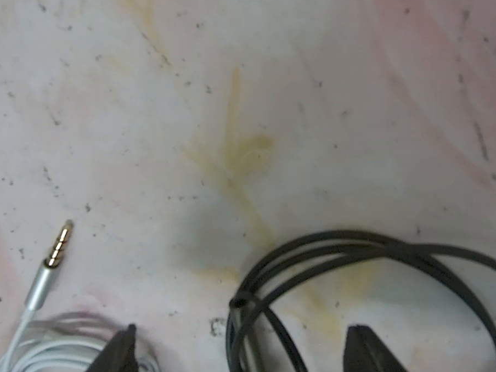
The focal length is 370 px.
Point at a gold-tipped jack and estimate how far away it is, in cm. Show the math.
Pixel: (55, 256)
Edges: (49, 267), (73, 222)
Apparent size = sqrt((73 - 49)^2 + (267 - 222)^2) = 51 px
Actual size: about 1.7 cm
Depth = focal length * actual size / apparent size = 370 * 1.7 / 51 = 12.3 cm
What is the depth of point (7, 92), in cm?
11.0
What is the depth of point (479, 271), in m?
0.10
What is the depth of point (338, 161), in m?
0.10
